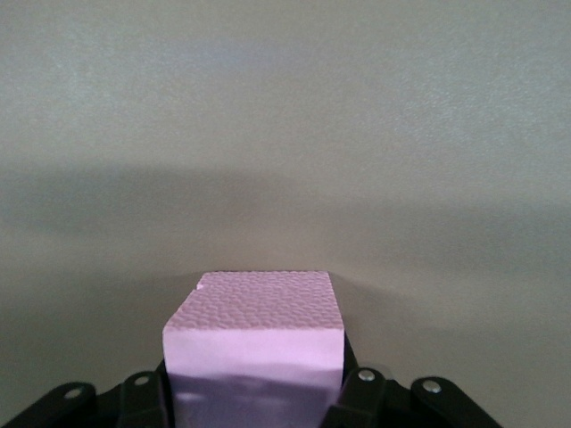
**Give a pixel on a light pink block, and its distance along the optical axis in m. Don't guess: give "can't see it" if it isn't shown.**
254,334, 0.116 m

**Please report the distance between the lens and the spot at 529,177. (in m)**
0.157 m or so.

**Can you tell how far the spot at 503,241 is from the camera (m)?**
The camera is 0.163 m from the spot at 503,241.

